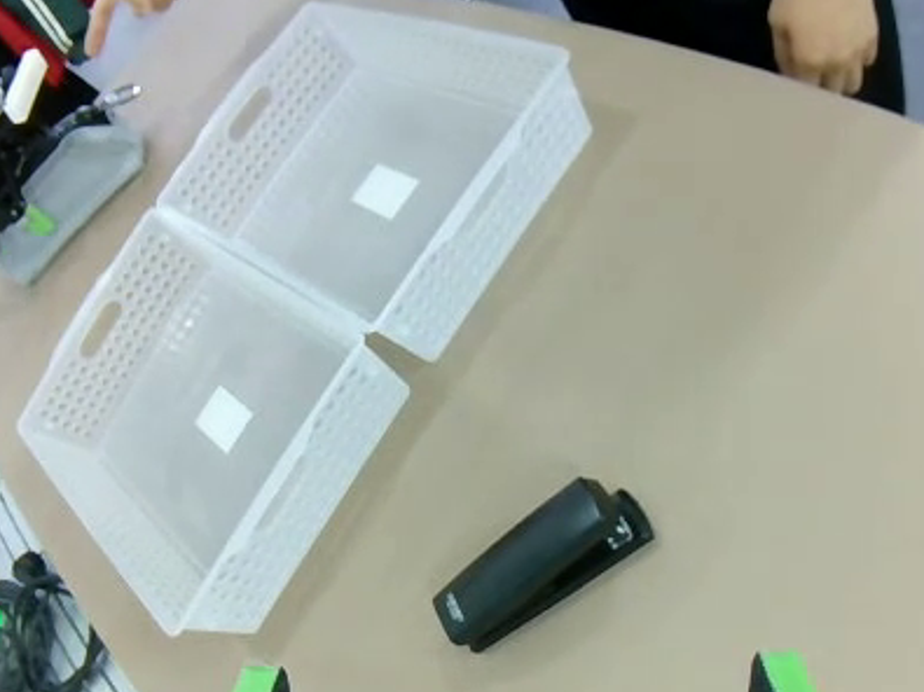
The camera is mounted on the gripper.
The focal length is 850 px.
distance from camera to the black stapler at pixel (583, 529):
41.6 centimeters
